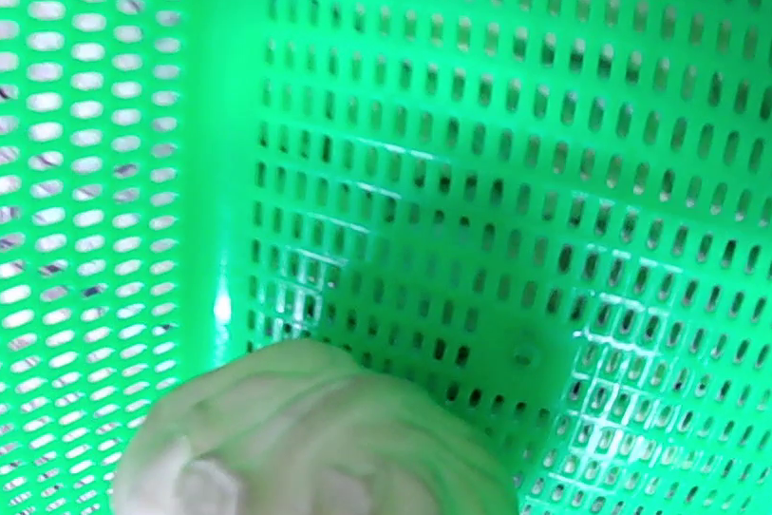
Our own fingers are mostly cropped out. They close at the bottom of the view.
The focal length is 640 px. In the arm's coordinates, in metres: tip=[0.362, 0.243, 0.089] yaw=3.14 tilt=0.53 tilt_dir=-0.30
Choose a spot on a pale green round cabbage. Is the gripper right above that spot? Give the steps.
Pale green round cabbage: at (313, 459)
Where the gripper would land: (461, 288)
Offset right in the image ≈ -0.009 m
Offset up in the image ≈ -0.011 m
Image right, in the arm's axes = (cos(yaw), sin(yaw)) = (cos(3.14), sin(3.14)) = (-1.000, 0.002)
Image up, in the arm's axes = (-sin(yaw), cos(yaw)) = (-0.002, -1.000)
Move = offset right × image right + offset up × image up = -0.009 × (-1.000, 0.002) + (-0.011) × (-0.002, -1.000) = (0.009, 0.011) m
Target = tip + move = (0.362, 0.243) + (0.009, 0.011) = (0.371, 0.254) m
Length of the move = √(0.009² + 0.011²) = 0.014 m
Lined up (within 0.02 m)? 0.014 < 0.02, so yes
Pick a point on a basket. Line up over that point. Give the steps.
Basket: at (600, 174)
Where the gripper would land: (461, 288)
Offset right in the image ≈ 0.031 m
Offset up in the image ≈ 0.035 m
Image right, in the arm's axes = (cos(yaw), sin(yaw)) = (cos(3.14), sin(3.14)) = (-1.000, 0.002)
Image up, in the arm's axes = (-sin(yaw), cos(yaw)) = (-0.002, -1.000)
Move = offset right × image right + offset up × image up = 0.031 × (-1.000, 0.002) + 0.035 × (-0.002, -1.000) = (-0.031, -0.035) m
Target = tip + move = (0.362, 0.243) + (-0.031, -0.035) = (0.331, 0.208) m
Length of the move = √((-0.031)² + (-0.035)²) = 0.047 m
Already lined up (within 0.02 m)? 0.047 ≥ 0.02, so no
